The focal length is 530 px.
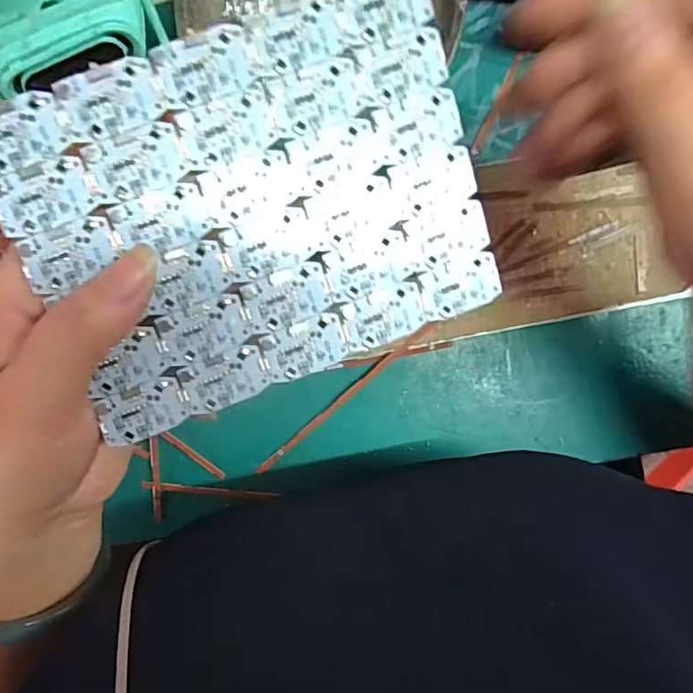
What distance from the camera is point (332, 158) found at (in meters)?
0.18

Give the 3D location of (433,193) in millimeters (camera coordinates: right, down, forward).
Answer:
(28, -50, 194)

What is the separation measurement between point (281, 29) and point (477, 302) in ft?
0.35

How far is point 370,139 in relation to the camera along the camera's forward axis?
18.6cm

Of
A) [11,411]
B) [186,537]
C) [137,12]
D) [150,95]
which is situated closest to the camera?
[11,411]

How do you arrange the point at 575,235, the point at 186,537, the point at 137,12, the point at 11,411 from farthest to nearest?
the point at 575,235 → the point at 137,12 → the point at 186,537 → the point at 11,411

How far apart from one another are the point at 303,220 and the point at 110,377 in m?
0.08

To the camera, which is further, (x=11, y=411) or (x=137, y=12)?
(x=137, y=12)

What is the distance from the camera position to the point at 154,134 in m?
0.17

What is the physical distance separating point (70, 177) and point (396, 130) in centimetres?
10.4

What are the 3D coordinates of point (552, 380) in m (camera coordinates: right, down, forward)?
(0.117, 0.022, 0.323)

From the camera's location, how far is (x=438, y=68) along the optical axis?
0.19 m

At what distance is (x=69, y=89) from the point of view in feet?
0.52

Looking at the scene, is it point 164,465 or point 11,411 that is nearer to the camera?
point 11,411

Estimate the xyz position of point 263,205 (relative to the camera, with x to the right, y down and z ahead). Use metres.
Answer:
(-0.028, -0.044, 0.178)

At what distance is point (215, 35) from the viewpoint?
0.17 meters

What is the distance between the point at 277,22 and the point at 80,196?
7.8cm

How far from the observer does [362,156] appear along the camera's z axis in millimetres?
186

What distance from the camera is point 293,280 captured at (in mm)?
183

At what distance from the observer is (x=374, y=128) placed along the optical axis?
18.6cm

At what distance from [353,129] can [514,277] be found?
15.9 centimetres

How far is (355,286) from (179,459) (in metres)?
0.18
